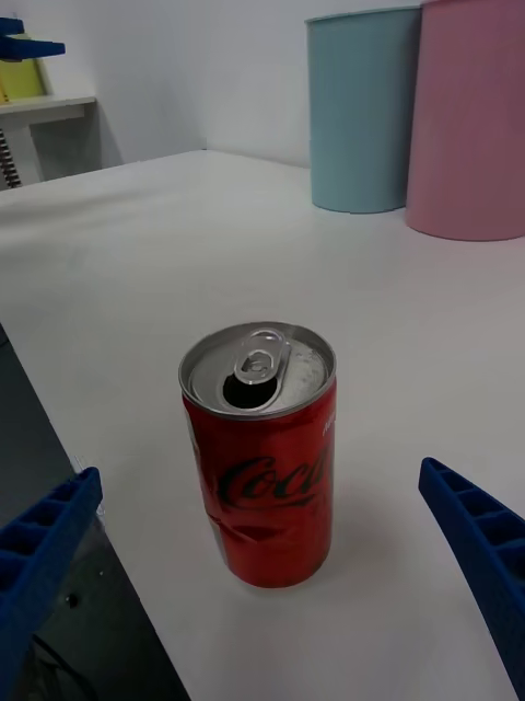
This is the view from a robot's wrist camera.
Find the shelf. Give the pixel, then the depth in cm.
[43, 104], 148.1 cm

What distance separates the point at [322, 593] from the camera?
Roughly 17.9 cm.

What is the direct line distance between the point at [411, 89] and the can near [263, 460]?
Roughly 53.6 cm.

